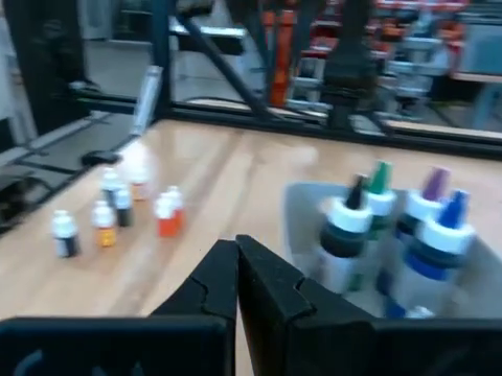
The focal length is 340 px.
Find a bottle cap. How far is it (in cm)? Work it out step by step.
Location: (101, 215)
Edges: (104, 201), (104, 227)
Size in the image = 227 - 201 = 26 px
True size ≈ 2.6 cm
Distance = focal length * true size / size in the image = 340 * 2.6 / 26 = 34.0 cm
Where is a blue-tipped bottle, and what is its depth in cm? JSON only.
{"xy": [434, 259], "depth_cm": 22.8}
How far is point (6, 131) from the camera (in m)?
2.378
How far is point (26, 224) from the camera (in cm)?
37.9
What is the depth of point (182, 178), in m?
0.488
